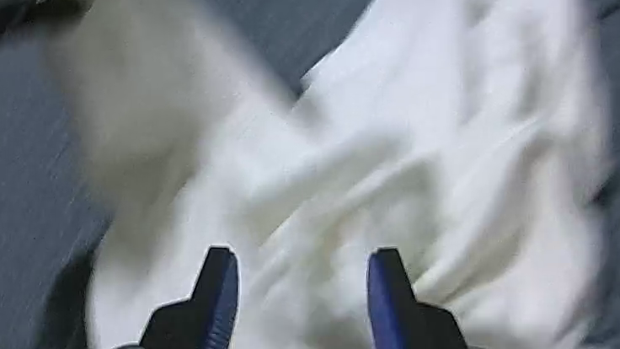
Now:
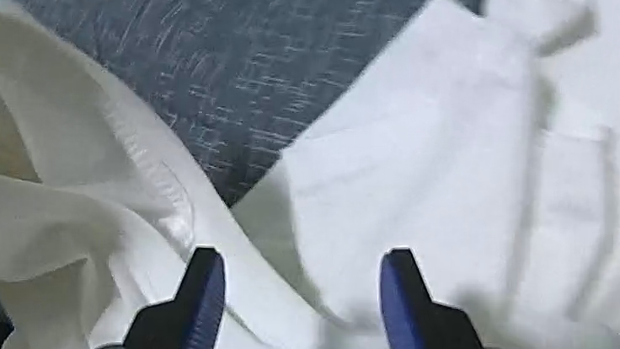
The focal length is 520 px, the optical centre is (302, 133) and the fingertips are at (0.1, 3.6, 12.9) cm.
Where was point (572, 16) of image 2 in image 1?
out of view
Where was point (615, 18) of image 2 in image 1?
out of view
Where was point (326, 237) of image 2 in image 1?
[342, 111]
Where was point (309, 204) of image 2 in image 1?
[330, 97]
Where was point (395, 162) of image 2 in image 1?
[384, 61]
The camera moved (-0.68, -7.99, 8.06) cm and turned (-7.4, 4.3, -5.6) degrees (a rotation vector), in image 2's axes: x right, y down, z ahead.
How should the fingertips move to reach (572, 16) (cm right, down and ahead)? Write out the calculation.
Match in image 1: out of view, so can't triangulate
Depth by eye ≈ 19.1 cm
Right of the camera ≈ 11.2 cm
Down from the camera ≈ -4.8 cm
From the fingertips = (right, down, depth) − fingertips = (11.2, -4.8, 19.1) − (0.1, 3.6, 12.9) = (11.1, -8.4, 6.2) cm
Between the fingers? no
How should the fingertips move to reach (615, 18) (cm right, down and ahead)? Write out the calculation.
Match in image 1: out of view, so can't triangulate
Depth by eye ≈ 18.4 cm
Right of the camera ≈ 13.0 cm
Down from the camera ≈ -4.8 cm
From the fingertips = (right, down, depth) − fingertips = (13.0, -4.8, 18.4) − (0.1, 3.6, 12.9) = (12.9, -8.4, 5.5) cm
Between the fingers? no
